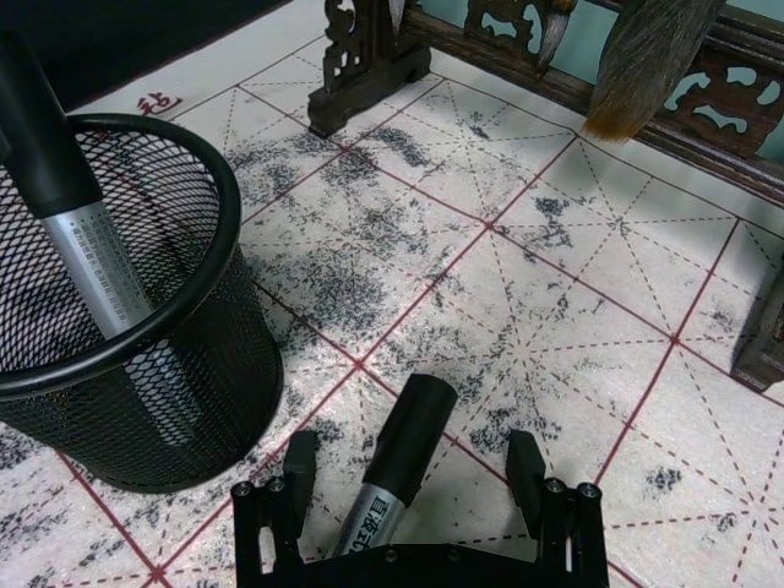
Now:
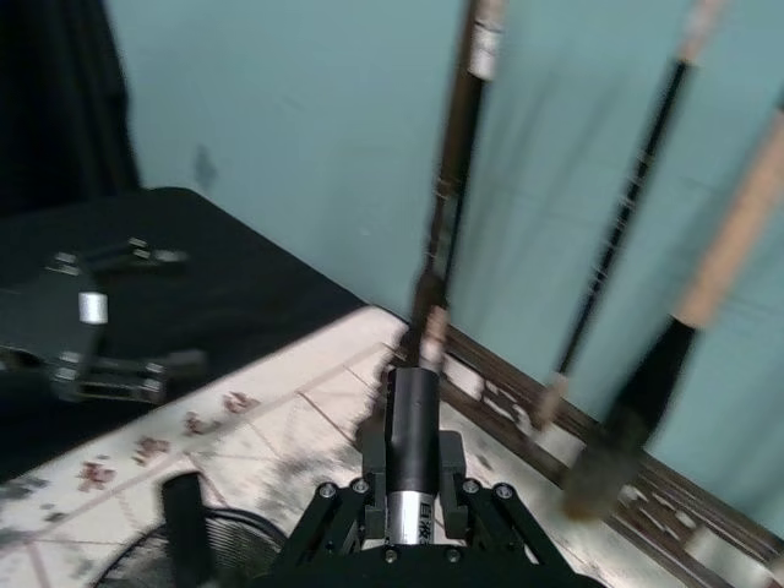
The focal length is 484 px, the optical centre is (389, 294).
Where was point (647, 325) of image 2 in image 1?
out of view
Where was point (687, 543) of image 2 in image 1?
[762, 130]
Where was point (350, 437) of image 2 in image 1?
[307, 124]
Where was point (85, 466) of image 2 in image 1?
out of view
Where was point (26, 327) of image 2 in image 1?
out of view
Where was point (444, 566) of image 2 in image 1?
on the gripper
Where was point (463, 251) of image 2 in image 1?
out of view
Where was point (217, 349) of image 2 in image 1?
[116, 52]
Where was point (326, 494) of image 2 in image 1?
on the gripper
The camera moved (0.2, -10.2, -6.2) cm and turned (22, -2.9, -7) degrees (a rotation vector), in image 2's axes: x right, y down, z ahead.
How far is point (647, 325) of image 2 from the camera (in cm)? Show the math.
Same point in image 1: out of view, so can't triangulate
Depth by eye ≈ 33.2 cm
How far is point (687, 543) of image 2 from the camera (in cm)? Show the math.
Same point in image 1: (762, 130)
Lens distortion: small
Without the rotation = (762, 130) rotated by (-22, 2.9, 7) degrees = (794, 366)
Disparity in y = 366 − 543 = -177 px
Pixels from centre = 366 − 294 = 72 px
Depth = (focal length × move down − pixels from centre × move ahead) ÷ disparity = (484 × (-10.2) − 72 × (-6.2)) ÷ (-177) = (-4936.8 − (-446.4)) ÷ (-177) = -4490.4 ÷ (-177) = 25.4 cm
